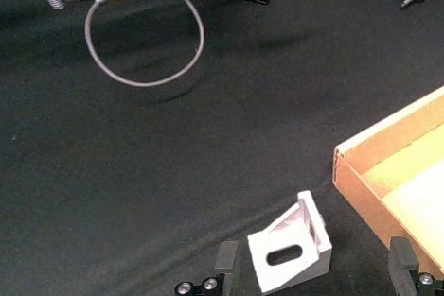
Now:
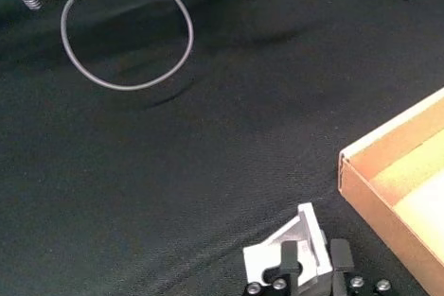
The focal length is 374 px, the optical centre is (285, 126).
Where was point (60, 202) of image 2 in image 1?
[78, 187]
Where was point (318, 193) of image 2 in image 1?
[314, 185]
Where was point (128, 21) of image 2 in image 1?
[141, 21]
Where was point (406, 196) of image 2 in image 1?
[394, 189]
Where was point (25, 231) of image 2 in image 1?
[46, 211]
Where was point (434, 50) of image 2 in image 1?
[425, 58]
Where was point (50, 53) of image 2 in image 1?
[68, 49]
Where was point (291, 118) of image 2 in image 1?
[291, 117]
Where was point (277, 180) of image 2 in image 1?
[278, 172]
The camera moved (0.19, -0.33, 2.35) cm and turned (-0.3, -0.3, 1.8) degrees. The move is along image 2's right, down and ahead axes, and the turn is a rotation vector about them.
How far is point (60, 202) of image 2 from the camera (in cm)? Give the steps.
Same point in image 1: (78, 187)
Lens distortion: small
With the camera's turn undone = (78, 187) rotated by (0.3, 0.3, -1.8) degrees = (83, 191)
Shift in x = 83 - 60 = 23 px
Pixels from centre = 83 - 285 = -202 px
Depth = (focal length * move right - pixels from centre * move ahead) / shift = (374 * 0.19 - (-202) * 2.35) / 23 = (71.06 - (-474.7)) / 23 = 545.76 / 23 = 23.7 cm
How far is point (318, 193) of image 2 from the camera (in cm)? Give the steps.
Same point in image 1: (314, 185)
Lens distortion: small
With the camera's turn undone = (314, 185) rotated by (0.3, 0.3, -1.8) degrees = (318, 182)
Shift in y = 182 - 193 = -11 px
Pixels from centre = 182 - 126 = 56 px
Depth = (focal length * move down - pixels from centre * move ahead) / shift = (374 * (-0.33) - 56 * 2.35) / (-11) = (-123.42 - 131.6) / (-11) = -255.02 / (-11) = 23.2 cm
